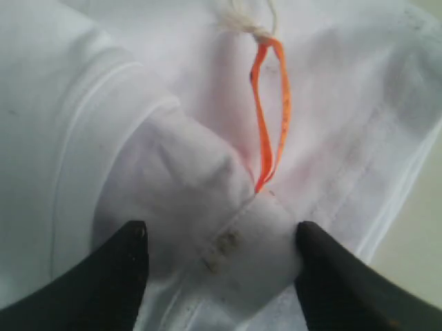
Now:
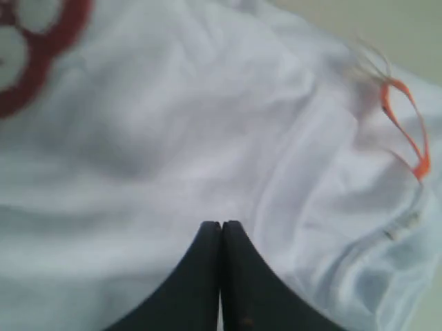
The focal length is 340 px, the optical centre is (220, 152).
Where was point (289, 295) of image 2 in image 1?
on the gripper
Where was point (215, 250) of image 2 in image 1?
on the gripper
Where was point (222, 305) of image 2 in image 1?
on the gripper
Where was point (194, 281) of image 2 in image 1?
on the gripper
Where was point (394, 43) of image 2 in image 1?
out of view
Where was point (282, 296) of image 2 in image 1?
on the gripper
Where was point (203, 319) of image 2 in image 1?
on the gripper
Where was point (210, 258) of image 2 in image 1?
on the gripper
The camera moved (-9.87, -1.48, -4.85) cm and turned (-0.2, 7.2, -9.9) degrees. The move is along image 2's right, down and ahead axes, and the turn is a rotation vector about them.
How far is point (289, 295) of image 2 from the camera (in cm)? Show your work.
In image 1: it moves with the camera, so can't triangulate
Estimated depth ≈ 7.4 cm
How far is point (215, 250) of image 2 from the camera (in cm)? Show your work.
In image 1: it moves with the camera, so can't triangulate
Estimated depth ≈ 9.4 cm
